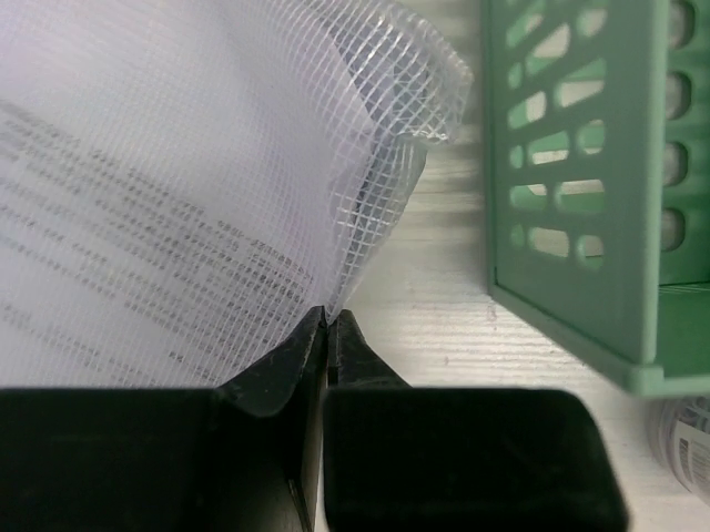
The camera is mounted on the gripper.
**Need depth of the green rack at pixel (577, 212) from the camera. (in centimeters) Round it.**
Estimated at 10 centimeters.

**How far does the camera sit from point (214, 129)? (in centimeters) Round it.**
About 16 centimeters from the camera.

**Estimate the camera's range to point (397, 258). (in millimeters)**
It's 166 millimeters away.

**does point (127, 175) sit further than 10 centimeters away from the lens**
yes

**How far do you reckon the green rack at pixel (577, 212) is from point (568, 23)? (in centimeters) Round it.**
Just about 4 centimeters.

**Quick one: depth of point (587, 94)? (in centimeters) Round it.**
Somewhere near 10 centimeters.

